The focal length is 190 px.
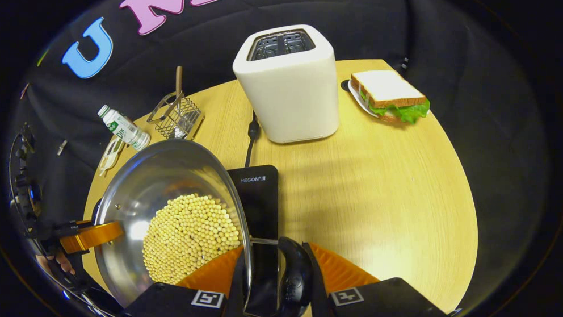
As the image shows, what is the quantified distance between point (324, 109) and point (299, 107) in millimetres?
33

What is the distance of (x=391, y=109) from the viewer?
243 mm

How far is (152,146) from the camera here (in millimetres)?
191

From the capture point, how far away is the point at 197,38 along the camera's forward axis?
43.8 centimetres

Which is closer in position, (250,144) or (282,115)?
(282,115)

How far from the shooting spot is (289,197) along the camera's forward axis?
24.5 centimetres

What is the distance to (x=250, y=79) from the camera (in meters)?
0.184

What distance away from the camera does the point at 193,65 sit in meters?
0.533

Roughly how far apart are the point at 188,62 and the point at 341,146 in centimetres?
62.3

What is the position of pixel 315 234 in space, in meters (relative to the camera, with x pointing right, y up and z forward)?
(0.043, -0.106, 0.205)

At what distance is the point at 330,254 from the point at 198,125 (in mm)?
407

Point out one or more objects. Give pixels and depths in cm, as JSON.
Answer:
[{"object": "pot", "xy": [160, 179], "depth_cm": 21.7}, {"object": "sandwich", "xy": [390, 94], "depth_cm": 24.1}, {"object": "cooktop", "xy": [257, 202], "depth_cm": 20.2}, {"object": "white toaster", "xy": [288, 88], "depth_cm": 19.5}]

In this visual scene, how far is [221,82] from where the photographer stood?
0.621 meters

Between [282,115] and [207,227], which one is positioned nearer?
[207,227]

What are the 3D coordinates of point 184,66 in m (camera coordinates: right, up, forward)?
(-0.355, 0.396, 0.531)

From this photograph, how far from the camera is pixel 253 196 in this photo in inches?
8.19

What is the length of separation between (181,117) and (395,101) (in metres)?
0.414

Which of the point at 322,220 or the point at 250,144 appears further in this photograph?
the point at 250,144
